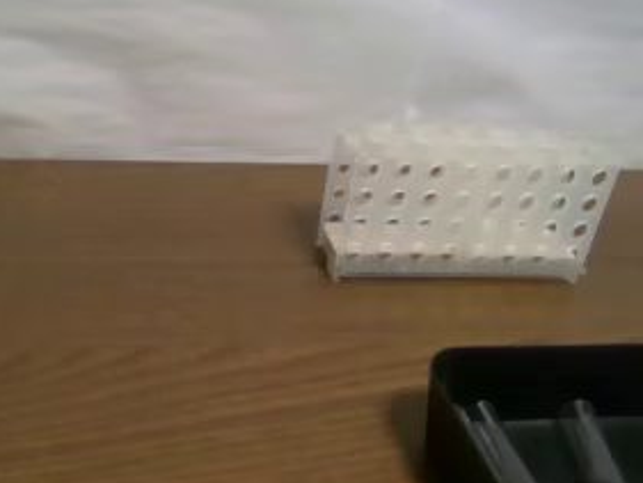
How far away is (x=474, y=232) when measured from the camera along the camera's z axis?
51.5cm

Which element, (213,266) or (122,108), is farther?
(122,108)

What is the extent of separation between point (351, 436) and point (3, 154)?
1.281 ft

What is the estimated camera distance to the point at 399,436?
37.5 cm

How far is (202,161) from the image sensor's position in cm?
63.6

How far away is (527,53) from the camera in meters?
0.673

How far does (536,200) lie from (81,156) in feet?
1.167

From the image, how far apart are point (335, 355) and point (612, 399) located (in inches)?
5.57

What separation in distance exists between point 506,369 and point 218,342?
15.1cm

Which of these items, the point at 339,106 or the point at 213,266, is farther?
the point at 339,106

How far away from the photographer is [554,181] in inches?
20.11

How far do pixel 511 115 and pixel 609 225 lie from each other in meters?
0.132

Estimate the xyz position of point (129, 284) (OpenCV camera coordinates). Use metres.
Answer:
(-0.120, 0.027, 0.450)

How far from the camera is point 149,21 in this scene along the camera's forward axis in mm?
565

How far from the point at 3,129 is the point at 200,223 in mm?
192

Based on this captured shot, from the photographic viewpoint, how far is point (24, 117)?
574mm

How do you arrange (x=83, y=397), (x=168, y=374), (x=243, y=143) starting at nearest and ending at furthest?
(x=83, y=397) < (x=168, y=374) < (x=243, y=143)

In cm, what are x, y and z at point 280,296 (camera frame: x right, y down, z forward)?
(-2.7, 3.5, 46.8)

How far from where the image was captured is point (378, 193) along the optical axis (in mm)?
478

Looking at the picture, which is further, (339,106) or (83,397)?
(339,106)

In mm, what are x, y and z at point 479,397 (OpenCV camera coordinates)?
(75, 77, 381)

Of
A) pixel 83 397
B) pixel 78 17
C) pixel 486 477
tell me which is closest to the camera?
pixel 486 477

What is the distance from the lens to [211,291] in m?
0.460
